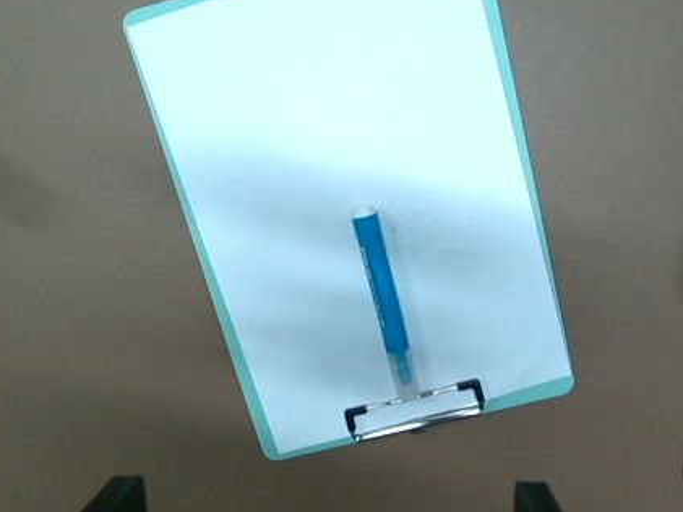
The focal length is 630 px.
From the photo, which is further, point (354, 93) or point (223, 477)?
point (223, 477)

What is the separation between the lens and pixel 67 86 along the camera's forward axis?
0.403 m

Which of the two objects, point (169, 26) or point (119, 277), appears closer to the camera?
point (169, 26)

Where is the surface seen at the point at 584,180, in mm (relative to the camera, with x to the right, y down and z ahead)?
(155, -48, 391)

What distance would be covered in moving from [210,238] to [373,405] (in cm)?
15.7

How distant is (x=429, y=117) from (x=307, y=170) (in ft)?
0.273

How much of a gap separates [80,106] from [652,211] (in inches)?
14.57

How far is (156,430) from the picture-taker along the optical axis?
1.473 ft

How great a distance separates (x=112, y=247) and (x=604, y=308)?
32.8 cm

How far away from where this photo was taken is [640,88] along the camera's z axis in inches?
14.85

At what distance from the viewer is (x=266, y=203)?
0.407 meters

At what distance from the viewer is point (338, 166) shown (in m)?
0.399

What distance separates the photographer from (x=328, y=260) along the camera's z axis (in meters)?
0.412

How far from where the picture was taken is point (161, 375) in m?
0.440

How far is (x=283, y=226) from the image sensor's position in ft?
1.344

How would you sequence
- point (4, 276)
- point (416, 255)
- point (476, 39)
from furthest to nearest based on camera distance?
point (4, 276) → point (416, 255) → point (476, 39)

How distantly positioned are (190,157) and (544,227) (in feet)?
0.757

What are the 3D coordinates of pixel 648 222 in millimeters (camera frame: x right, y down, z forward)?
(198, -22, 393)

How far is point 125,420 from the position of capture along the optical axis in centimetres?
44.9

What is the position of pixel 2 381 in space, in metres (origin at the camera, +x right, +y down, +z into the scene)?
(-0.237, 0.088, 0.450)

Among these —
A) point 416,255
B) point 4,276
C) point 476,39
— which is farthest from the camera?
point 4,276

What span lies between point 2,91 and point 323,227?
0.219 metres

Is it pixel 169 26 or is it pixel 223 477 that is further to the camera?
pixel 223 477
